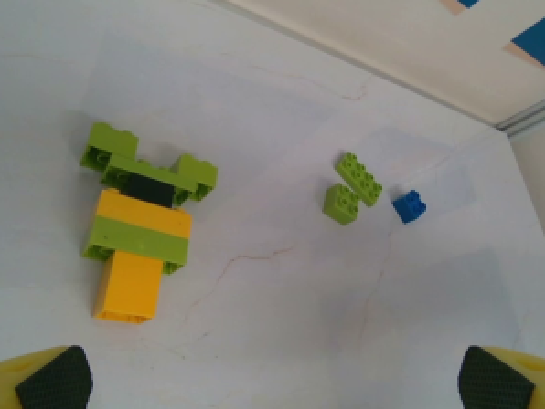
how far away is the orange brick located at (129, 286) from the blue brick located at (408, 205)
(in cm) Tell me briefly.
approx 35.1 cm
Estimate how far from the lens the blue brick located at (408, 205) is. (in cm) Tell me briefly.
It's 46.5 cm away.
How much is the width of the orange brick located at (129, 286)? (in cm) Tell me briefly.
About 3.7 cm across.
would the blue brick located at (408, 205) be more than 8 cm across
No
